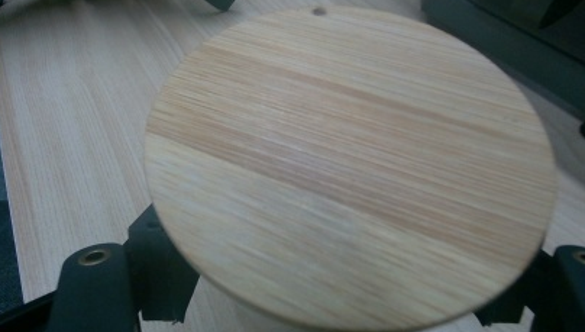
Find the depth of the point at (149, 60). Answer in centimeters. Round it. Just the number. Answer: 20
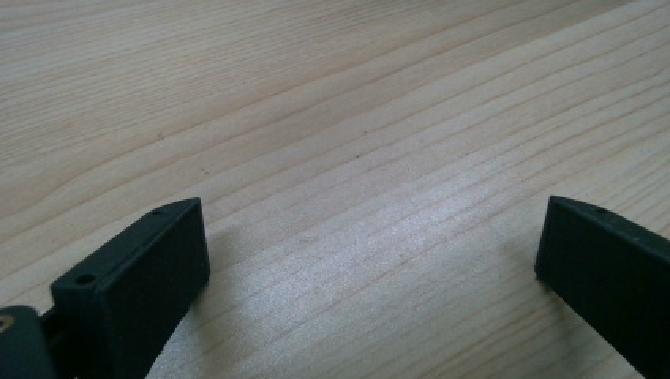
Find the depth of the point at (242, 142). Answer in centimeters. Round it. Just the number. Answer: 15
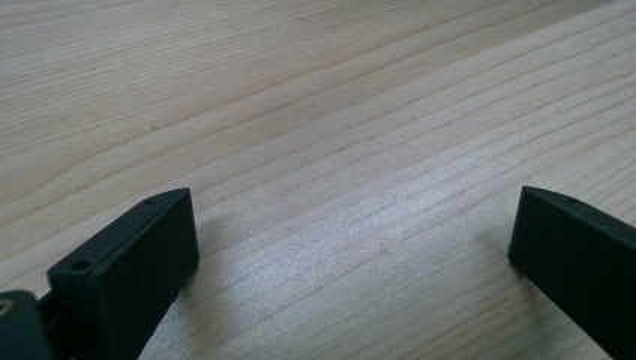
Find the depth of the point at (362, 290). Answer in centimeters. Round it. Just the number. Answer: 12
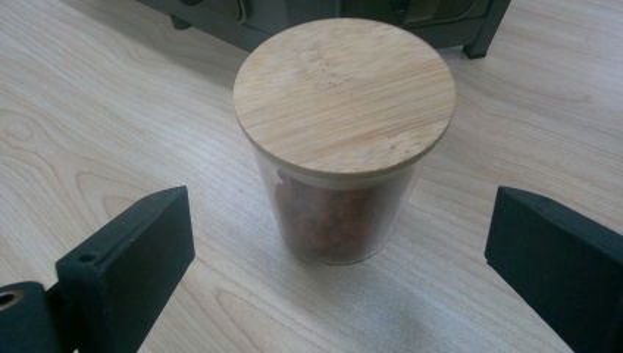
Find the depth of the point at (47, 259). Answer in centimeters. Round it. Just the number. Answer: 16
